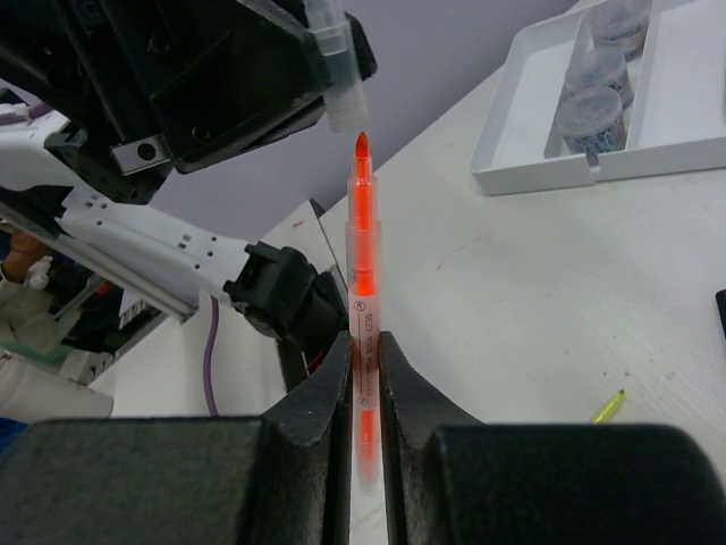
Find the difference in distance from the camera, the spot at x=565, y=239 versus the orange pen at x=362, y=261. around 324 mm
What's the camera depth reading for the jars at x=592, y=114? around 443 mm
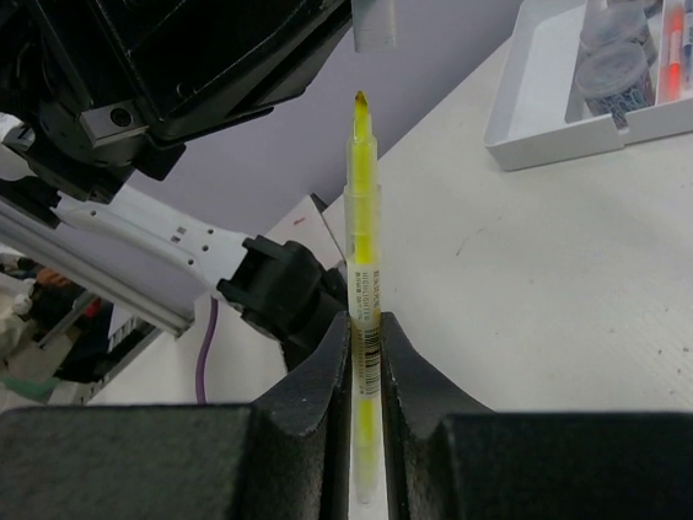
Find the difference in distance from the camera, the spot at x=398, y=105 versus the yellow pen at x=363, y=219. around 599 mm
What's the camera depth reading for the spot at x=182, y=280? around 775 mm
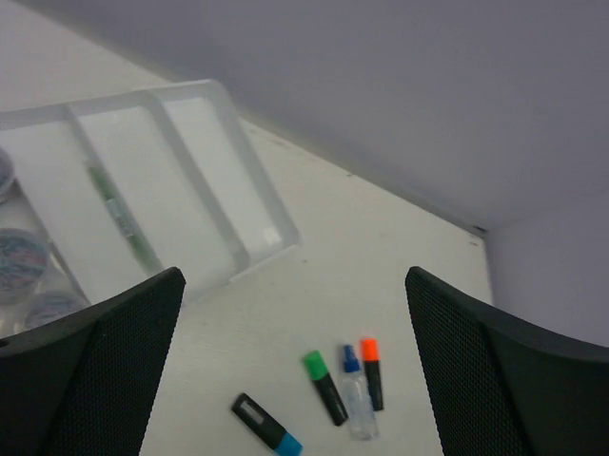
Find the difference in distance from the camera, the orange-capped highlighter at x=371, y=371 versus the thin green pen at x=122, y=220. around 137 mm
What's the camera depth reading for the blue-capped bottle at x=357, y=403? around 523 mm
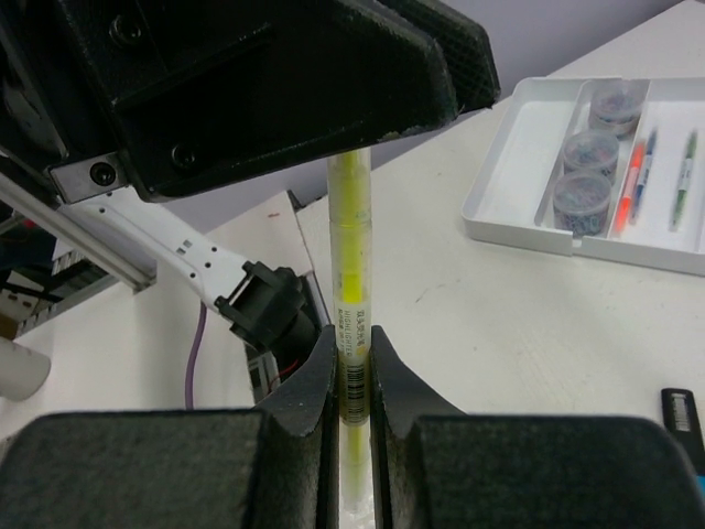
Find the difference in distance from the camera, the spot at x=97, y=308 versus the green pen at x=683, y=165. around 267 mm
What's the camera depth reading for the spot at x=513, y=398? around 438 mm
